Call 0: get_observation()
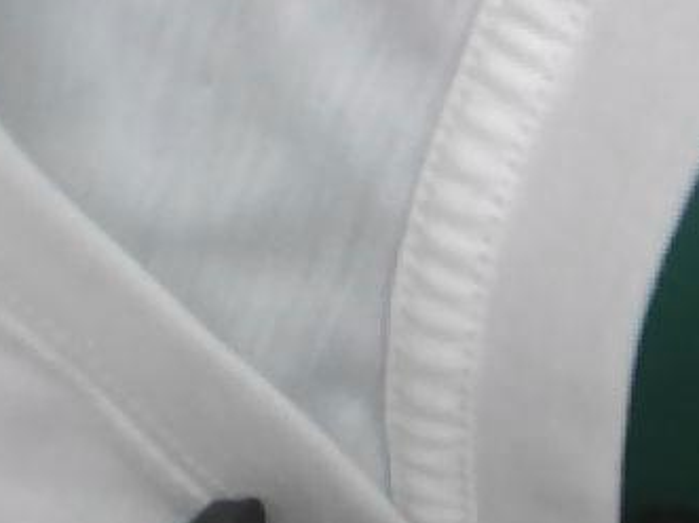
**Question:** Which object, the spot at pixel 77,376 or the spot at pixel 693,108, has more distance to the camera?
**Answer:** the spot at pixel 77,376

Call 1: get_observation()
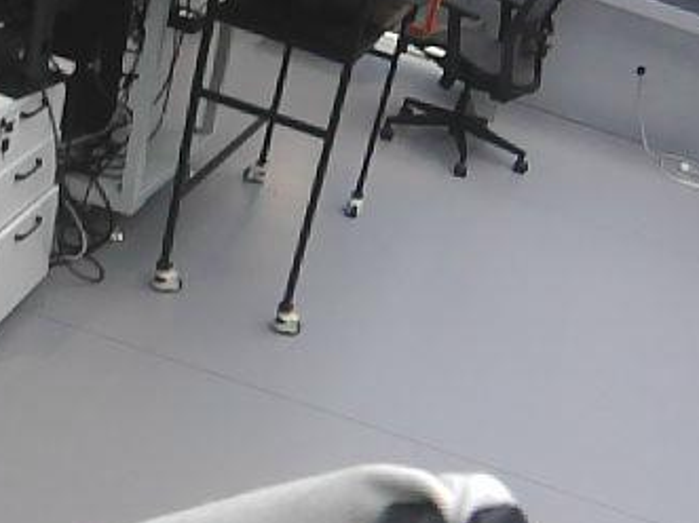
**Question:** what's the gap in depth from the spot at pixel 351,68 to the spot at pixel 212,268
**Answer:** roughly 43.5 cm

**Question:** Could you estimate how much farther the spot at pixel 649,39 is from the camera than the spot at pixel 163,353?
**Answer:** roughly 186.6 cm

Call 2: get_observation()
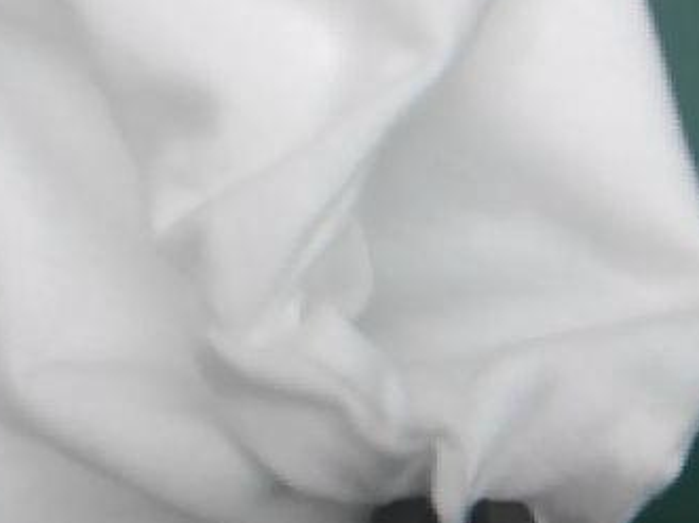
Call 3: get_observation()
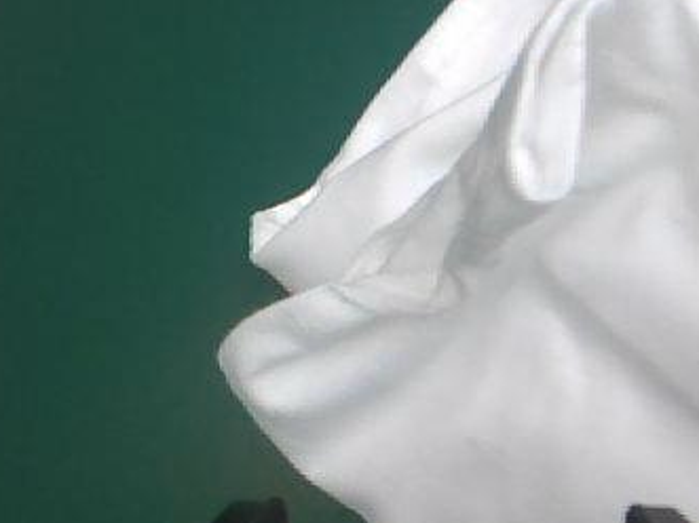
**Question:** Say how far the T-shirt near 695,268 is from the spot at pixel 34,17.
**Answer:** roughly 22.7 cm

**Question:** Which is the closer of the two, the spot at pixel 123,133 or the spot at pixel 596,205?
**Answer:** the spot at pixel 596,205

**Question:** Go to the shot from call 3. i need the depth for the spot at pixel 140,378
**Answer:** roughly 28.7 cm

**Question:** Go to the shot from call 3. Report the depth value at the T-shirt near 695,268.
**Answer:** roughly 21.7 cm

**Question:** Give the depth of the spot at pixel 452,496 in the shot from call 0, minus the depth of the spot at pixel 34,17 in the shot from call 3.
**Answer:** -22.7 cm

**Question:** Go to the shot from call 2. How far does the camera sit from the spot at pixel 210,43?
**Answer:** roughly 12.5 cm

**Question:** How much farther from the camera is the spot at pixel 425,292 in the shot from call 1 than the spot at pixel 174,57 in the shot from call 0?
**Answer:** 294.4 cm

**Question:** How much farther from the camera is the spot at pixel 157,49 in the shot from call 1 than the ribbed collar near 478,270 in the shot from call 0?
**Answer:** 268.3 cm

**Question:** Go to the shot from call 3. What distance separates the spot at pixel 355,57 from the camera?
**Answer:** roughly 27.9 cm

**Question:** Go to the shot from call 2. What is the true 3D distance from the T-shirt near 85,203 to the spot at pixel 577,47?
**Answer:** roughly 6.5 cm

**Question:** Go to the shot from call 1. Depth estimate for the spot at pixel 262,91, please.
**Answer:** roughly 346.4 cm

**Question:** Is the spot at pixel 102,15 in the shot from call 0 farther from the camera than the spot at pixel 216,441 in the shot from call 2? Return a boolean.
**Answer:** false

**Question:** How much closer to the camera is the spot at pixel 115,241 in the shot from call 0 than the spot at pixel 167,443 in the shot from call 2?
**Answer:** 2.0 cm

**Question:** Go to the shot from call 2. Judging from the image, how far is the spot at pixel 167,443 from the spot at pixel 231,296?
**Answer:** roughly 2.3 cm

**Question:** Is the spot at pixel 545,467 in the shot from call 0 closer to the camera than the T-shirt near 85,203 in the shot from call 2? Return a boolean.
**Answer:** true

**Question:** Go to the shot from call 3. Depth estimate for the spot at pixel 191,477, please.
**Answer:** roughly 27.1 cm

